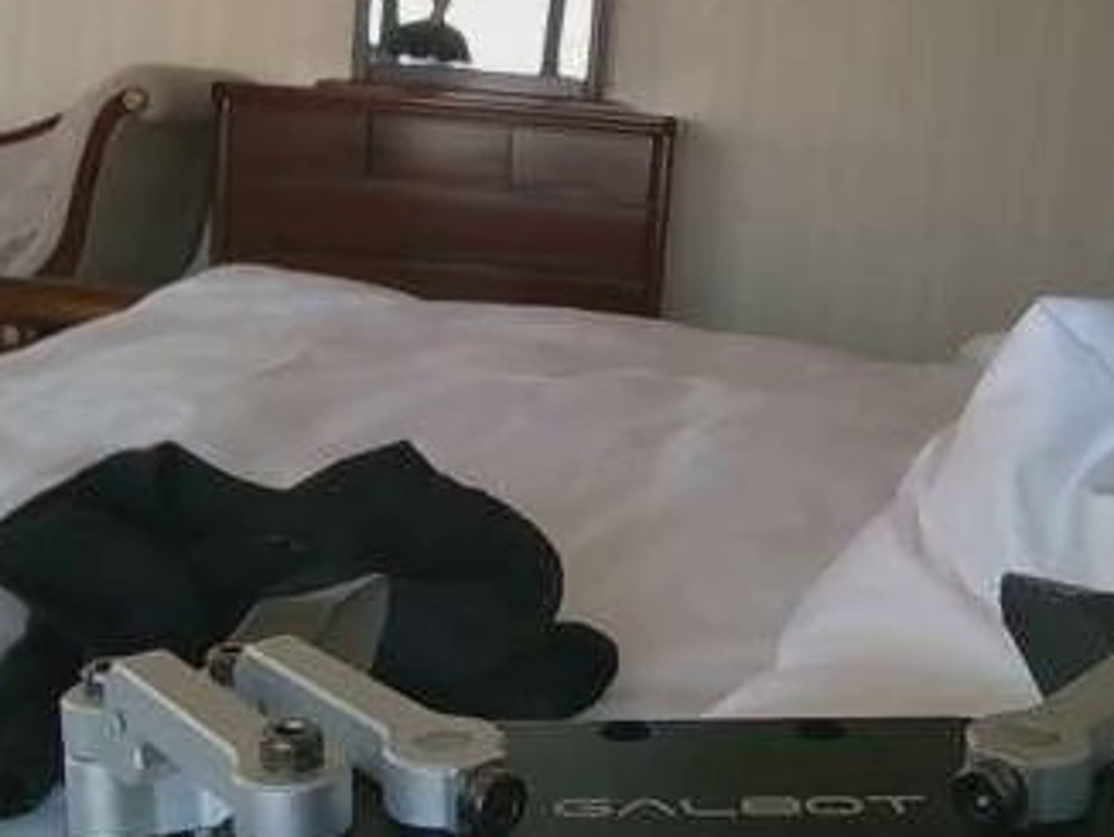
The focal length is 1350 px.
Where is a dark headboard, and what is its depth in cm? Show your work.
Pixel: (500, 199)
Edge pixels: (220, 176), (666, 213)
Span in the image = √((666 − 220)² + (213 − 176)²) = 448 px
Physical span ≈ 109.3 cm
Distance = focal length × physical span / span in the image = 1350 × 109.3 / 448 = 329.4 cm
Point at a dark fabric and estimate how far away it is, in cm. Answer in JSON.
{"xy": [145, 551], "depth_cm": 63.6}
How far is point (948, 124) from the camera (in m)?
3.625
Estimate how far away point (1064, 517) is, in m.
0.410
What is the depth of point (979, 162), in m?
3.632
